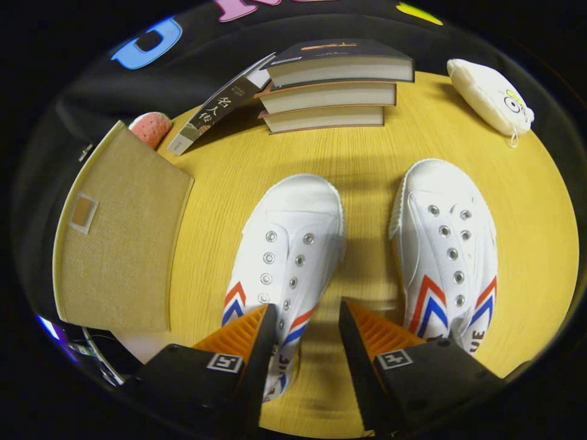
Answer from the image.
Looking through the camera, the spot at pixel (454,246) is about 10.0 centimetres away.
The camera is separated from the spot at pixel (248,272) by 15.3 centimetres.
The segment joining the yellow wooden table at (363,153) and the spot at pixel (461,302) has a length of 20.3 centimetres.
Of the spot at pixel (461,302) and the spot at pixel (167,280), the one nearer the lens is the spot at pixel (461,302).
The camera sees the yellow wooden table at (363,153) at a depth of 21.5 centimetres.
distance from the spot at pixel (208,268) to the spot at pixel (158,295) is roughly 9.6 centimetres
From where the picture was taken, the spot at pixel (208,268) is about 22.3 centimetres away.
The photo places the spot at pixel (155,186) at a depth of 22.2 centimetres.
